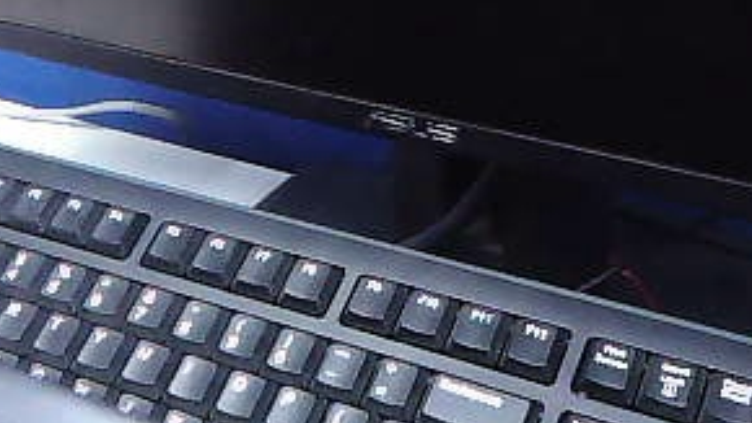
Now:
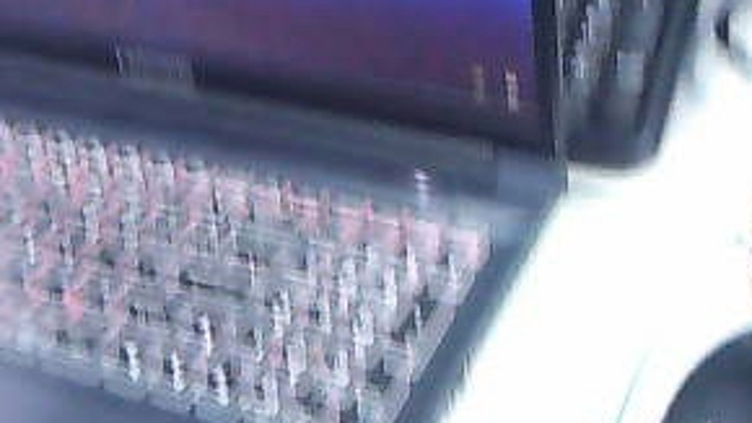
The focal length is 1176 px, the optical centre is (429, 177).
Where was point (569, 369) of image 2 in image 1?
out of view
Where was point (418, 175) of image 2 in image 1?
out of view
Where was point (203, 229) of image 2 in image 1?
out of view
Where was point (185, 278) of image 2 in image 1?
out of view
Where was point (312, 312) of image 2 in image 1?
out of view
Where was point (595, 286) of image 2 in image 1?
out of view
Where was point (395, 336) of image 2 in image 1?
out of view
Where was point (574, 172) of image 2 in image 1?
out of view
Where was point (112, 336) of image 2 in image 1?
out of view
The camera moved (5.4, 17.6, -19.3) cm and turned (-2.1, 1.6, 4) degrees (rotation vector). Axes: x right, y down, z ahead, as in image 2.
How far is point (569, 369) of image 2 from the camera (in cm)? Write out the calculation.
In image 1: out of view, so can't triangulate
Estimated depth ≈ 39.5 cm
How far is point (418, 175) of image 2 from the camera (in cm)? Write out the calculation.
In image 1: out of view, so can't triangulate
Estimated depth ≈ 46.1 cm
